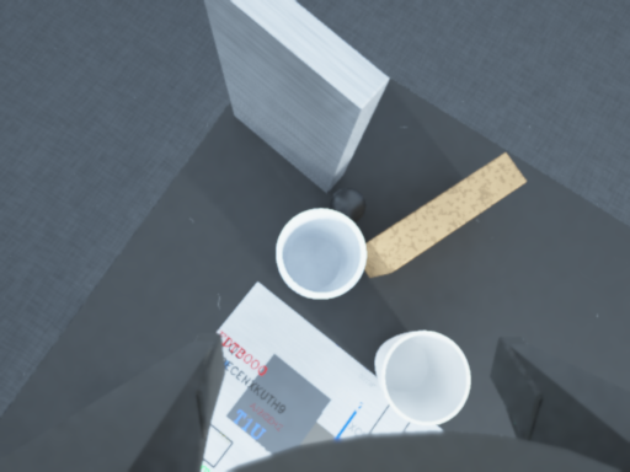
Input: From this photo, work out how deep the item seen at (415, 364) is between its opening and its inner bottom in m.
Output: ~0.05 meters
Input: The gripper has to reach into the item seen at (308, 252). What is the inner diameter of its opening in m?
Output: ~0.05 meters
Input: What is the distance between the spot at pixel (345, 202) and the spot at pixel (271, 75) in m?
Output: ~0.12 meters
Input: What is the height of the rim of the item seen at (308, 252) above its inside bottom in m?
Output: ~0.07 meters
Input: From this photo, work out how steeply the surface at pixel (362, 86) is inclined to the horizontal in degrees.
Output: ~0 deg
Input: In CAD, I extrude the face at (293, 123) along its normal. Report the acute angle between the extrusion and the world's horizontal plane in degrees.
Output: ~0 deg
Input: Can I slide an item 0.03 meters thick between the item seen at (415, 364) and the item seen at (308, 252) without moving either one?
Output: yes
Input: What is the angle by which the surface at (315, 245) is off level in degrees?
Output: ~0 deg
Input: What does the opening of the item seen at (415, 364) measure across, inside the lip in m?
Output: ~0.06 meters
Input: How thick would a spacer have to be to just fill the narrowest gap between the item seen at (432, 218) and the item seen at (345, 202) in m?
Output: ~0.02 meters
